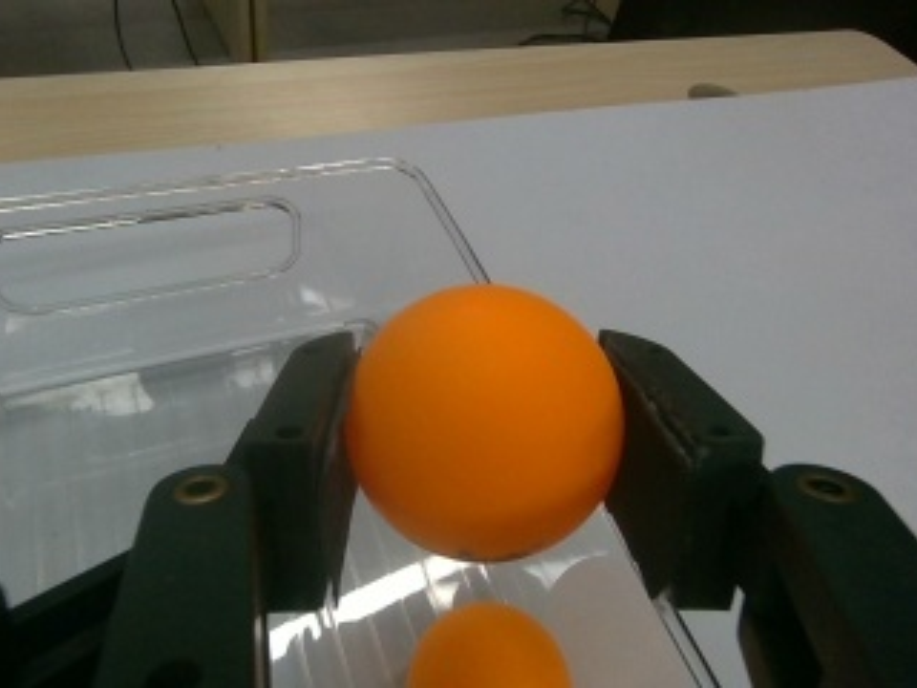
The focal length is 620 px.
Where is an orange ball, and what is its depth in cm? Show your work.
Pixel: (485, 411)
Edges: (457, 557), (513, 291)
Apparent size = √((513 - 457)² + (557 - 291)²) = 272 px
True size ≈ 3.3 cm
Distance = focal length · true size / apparent size = 620 · 3.3 / 272 = 7.5 cm
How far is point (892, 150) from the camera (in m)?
0.401
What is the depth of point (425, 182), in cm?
30.6
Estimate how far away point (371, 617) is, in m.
0.185
